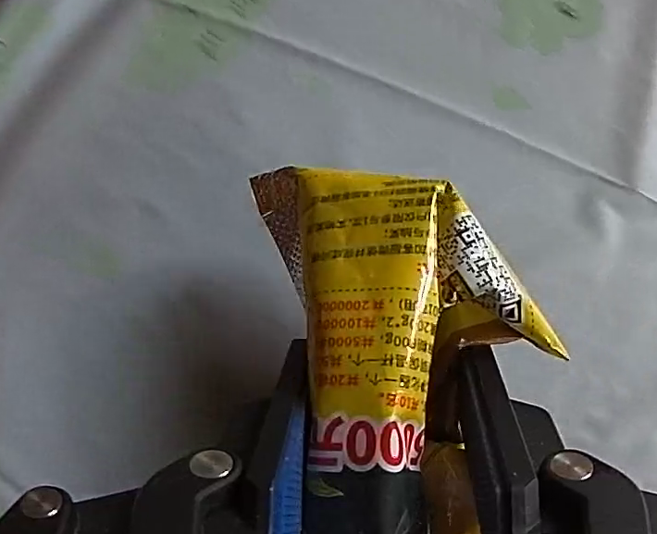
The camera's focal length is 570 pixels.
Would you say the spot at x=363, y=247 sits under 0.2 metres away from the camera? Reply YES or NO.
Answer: YES
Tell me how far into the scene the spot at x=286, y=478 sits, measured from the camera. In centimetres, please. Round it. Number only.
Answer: 9
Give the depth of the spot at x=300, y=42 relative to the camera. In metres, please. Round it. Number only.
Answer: 0.19
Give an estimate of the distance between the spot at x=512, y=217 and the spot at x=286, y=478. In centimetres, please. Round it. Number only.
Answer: 11
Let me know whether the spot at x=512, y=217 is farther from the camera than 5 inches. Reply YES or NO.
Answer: YES
